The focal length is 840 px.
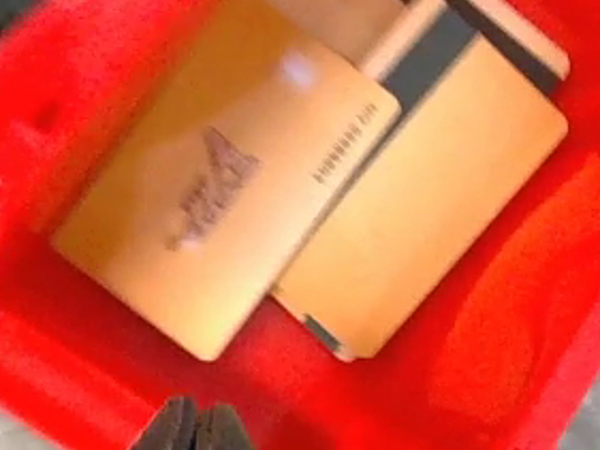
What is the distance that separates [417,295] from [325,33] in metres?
0.07

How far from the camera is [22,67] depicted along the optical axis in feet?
0.50

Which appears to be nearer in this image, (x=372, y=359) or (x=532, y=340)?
(x=532, y=340)

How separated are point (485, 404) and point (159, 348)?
0.293 ft

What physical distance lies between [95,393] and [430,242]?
0.326 ft

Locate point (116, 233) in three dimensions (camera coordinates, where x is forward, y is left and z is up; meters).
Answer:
(0.216, 0.048, -0.002)

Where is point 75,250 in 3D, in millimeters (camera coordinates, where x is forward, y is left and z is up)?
(215, 58, -7)

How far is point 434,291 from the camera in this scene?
0.764 ft

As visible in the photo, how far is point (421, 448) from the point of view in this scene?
7.49 inches

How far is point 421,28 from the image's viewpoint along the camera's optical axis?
0.765ft

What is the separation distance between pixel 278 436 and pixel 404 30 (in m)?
0.11

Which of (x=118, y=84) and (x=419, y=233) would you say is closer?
(x=118, y=84)

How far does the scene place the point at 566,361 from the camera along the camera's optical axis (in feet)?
0.55

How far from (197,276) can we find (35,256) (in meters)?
0.04

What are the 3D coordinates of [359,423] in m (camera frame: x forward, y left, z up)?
(0.219, -0.016, -0.052)

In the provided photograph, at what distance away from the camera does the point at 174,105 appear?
0.22 m

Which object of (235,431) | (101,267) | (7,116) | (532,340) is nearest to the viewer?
(235,431)

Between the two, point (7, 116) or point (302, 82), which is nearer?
point (7, 116)

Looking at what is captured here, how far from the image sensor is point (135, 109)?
0.22 metres

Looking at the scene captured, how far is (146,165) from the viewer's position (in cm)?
21.9

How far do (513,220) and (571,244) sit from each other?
33 mm

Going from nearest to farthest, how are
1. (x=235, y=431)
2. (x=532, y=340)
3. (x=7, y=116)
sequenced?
(x=235, y=431)
(x=7, y=116)
(x=532, y=340)

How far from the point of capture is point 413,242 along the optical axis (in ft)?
0.75
